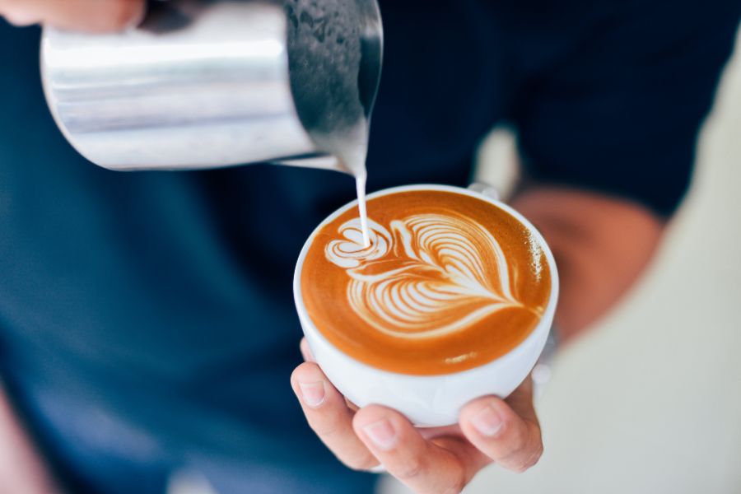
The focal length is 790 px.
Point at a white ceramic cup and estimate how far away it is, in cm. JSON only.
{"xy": [439, 387], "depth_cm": 29.4}
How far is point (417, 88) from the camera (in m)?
0.425
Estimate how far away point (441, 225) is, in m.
0.358
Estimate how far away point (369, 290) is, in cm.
32.8
